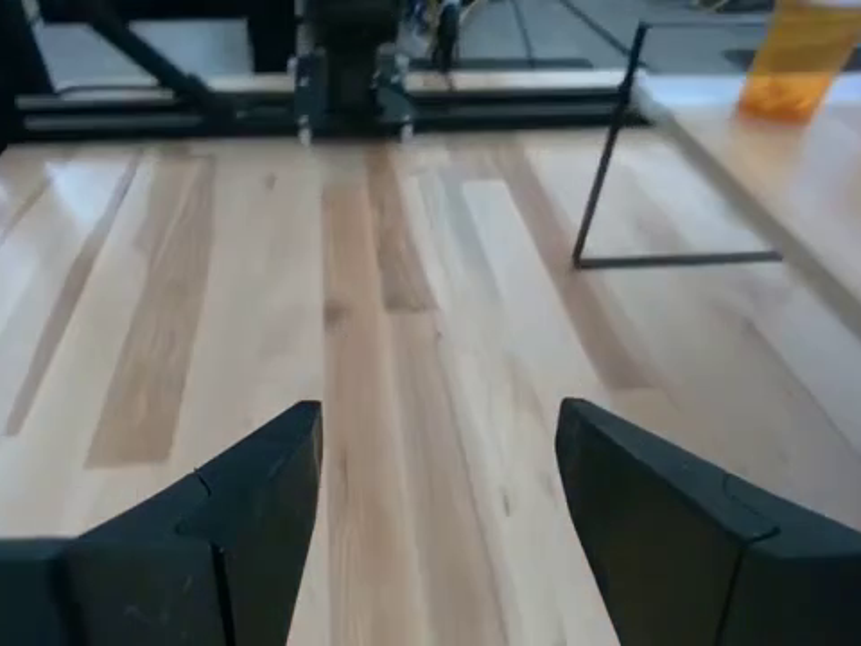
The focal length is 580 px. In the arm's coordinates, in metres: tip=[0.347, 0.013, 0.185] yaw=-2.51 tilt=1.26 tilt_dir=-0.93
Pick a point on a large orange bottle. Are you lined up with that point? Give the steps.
Large orange bottle: pixel (817, 33)
Going straight down, the gripper lands: below the picture
Error right in the picture ≈ 0.199 m
Error up in the picture ≈ 0.238 m
Picture right, in the arm's axes = (cos(yaw), sin(yaw)) = (cos(-2.51), sin(-2.51)) = (-0.807, -0.590)
Picture up, in the arm's axes = (-sin(yaw), cos(yaw)) = (0.590, -0.807)
Move = error right × picture right + error up × picture up = 0.199 × (-0.807, -0.590) + 0.238 × (0.590, -0.807) = (-0.020, -0.309) m
New position = tip + move = (0.347, 0.013) + (-0.020, -0.309) = (0.327, -0.296) m
Length of the move = √((-0.020)² + (-0.309)²) = 0.310 m
Lined up (within 0.02 m)? 0.310 ≥ 0.02, so no
